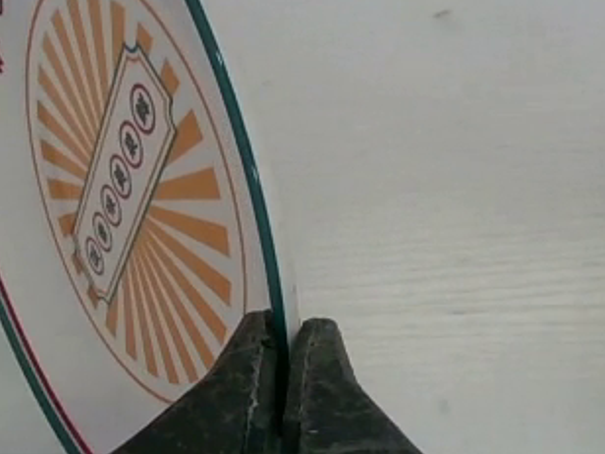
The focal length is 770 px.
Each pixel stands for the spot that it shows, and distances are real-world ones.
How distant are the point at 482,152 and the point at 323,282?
0.091m

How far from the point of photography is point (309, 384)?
10.5 centimetres

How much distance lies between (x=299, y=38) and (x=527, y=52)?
103 mm

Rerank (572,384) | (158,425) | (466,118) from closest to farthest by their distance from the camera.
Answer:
(158,425)
(572,384)
(466,118)

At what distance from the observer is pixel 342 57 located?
0.350 metres

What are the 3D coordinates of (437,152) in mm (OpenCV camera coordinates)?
(60, -33, 341)

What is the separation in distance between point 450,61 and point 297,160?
0.270 ft

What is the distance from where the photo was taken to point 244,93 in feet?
1.145

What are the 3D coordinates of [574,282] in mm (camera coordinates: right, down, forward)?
(116, 23, 324)

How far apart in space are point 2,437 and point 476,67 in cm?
26.1

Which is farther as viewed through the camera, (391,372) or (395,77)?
(395,77)

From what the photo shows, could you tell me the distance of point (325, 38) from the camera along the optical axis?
352 millimetres

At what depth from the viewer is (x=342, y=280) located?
0.332m

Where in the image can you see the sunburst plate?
(112, 193)

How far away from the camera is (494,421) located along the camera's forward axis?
0.319m

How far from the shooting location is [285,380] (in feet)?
0.371

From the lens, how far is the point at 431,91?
0.345m

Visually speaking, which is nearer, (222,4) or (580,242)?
(580,242)

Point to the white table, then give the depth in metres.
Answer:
[594,65], 0.344 metres
